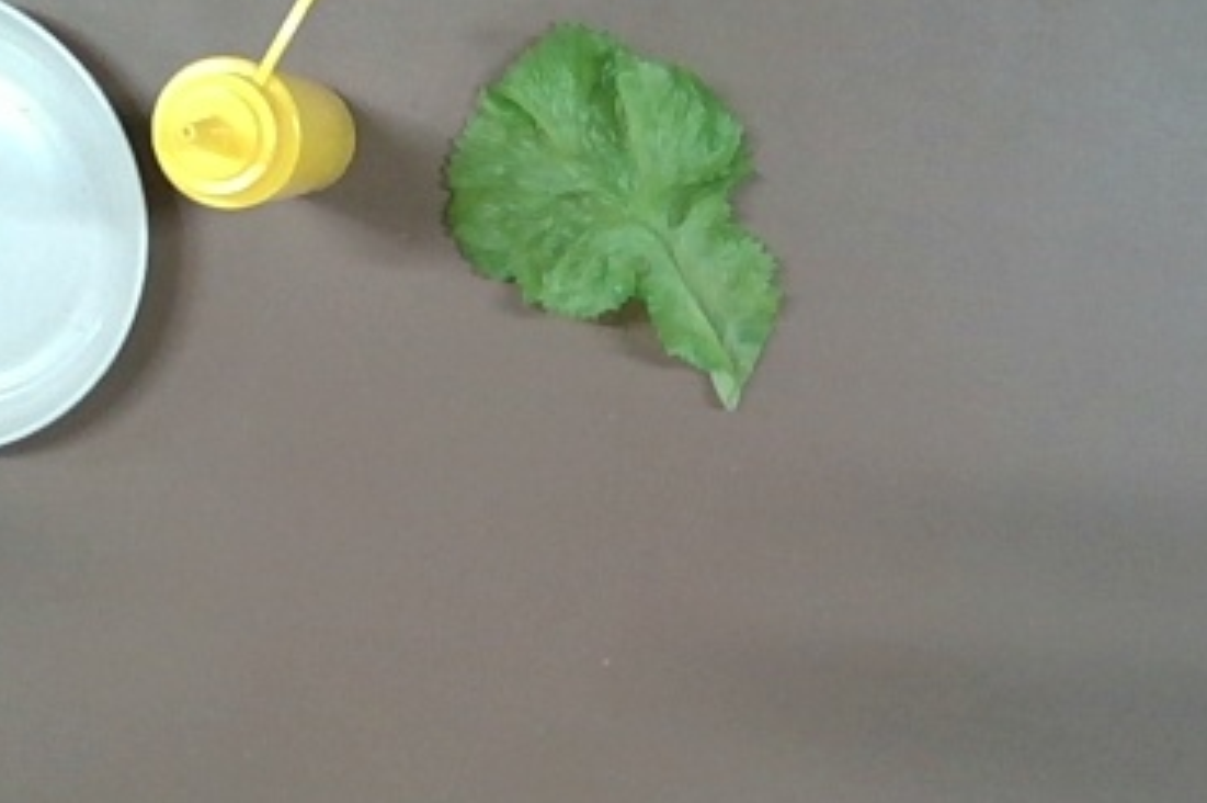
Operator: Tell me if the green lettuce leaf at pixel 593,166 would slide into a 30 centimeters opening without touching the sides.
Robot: yes
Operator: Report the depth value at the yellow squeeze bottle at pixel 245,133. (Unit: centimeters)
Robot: 39.0 centimeters.
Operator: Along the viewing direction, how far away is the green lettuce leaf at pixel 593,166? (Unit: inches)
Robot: About 20.5 inches.
